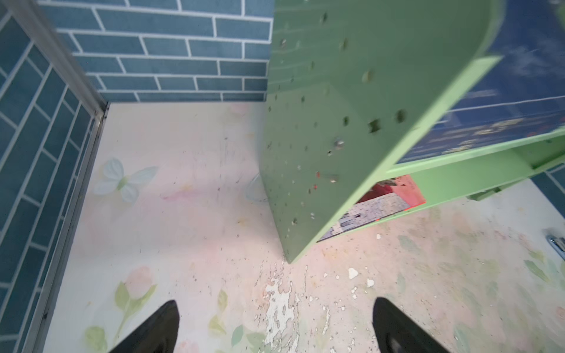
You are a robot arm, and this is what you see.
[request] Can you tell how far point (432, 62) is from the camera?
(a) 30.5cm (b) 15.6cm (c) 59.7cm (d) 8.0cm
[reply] d
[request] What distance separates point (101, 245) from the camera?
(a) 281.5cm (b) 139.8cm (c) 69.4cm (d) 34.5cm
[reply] d
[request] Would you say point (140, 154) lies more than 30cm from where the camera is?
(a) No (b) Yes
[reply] b
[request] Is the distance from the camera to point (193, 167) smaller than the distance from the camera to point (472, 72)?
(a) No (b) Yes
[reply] a
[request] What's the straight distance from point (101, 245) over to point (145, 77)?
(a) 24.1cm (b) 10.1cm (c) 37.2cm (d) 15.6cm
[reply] c
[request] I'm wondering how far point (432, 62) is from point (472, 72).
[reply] 1.4cm
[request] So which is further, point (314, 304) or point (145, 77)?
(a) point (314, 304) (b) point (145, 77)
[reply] b
